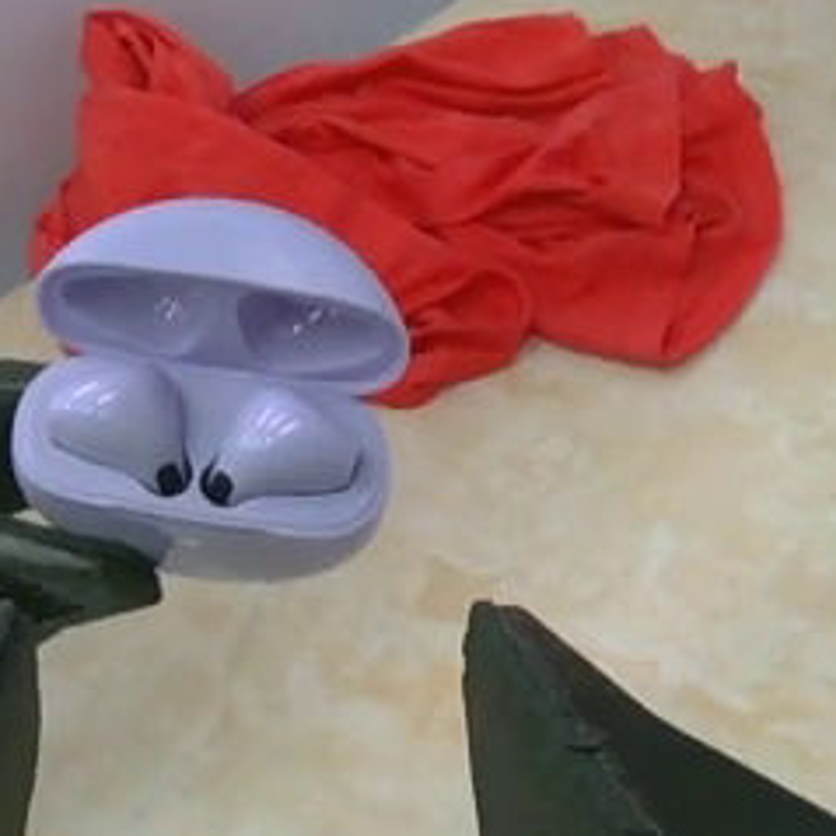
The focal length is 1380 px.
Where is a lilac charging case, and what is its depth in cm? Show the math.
Location: (243, 299)
Endpoints: (185, 575), (238, 201)
Size in pixels = √((238 − 185)² + (575 − 201)²) = 378 px
Real size ≈ 5.1 cm
Depth = focal length × real size ÷ size in pixels = 1380 × 5.1 ÷ 378 = 18.6 cm
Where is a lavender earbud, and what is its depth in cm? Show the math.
Location: (288, 445)
Endpoints: (217, 451), (346, 435)
Size in pixels = √((346 − 217)² + (451 − 435)²) = 130 px
Real size ≈ 1.6 cm
Depth = focal length × real size ÷ size in pixels = 1380 × 1.6 ÷ 130 = 17.0 cm
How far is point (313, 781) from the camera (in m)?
0.481
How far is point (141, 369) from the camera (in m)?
0.170
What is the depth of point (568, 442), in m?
0.558
